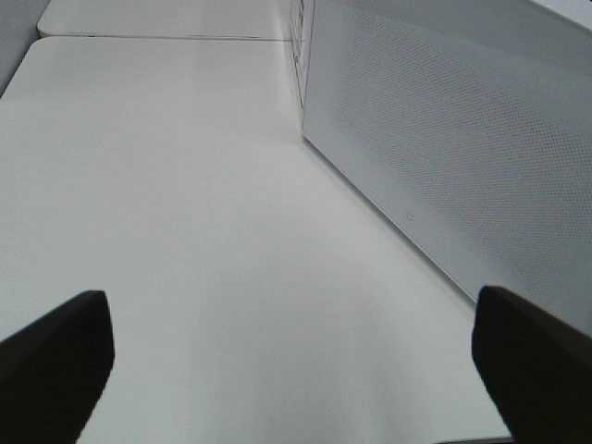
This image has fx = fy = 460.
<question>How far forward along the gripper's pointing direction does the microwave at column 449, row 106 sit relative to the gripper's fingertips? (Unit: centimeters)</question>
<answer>24.0 cm.</answer>
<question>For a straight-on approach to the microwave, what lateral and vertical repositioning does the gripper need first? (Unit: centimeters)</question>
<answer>Right 11.8 cm, up 1.8 cm.</answer>
